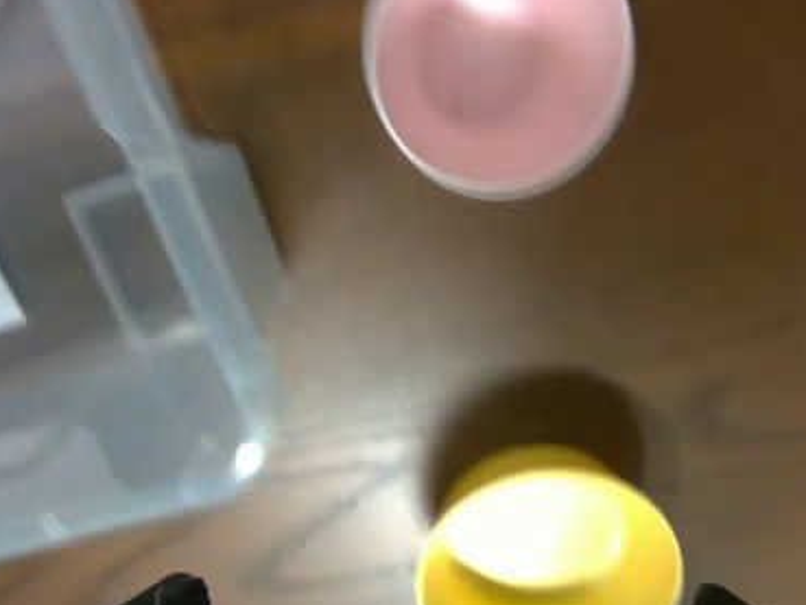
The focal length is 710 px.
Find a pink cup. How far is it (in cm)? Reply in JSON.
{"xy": [496, 64], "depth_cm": 27.8}
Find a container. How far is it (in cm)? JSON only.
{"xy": [25, 426], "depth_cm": 33.2}
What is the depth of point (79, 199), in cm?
29.4
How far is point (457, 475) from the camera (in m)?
0.35
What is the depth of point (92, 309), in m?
0.31
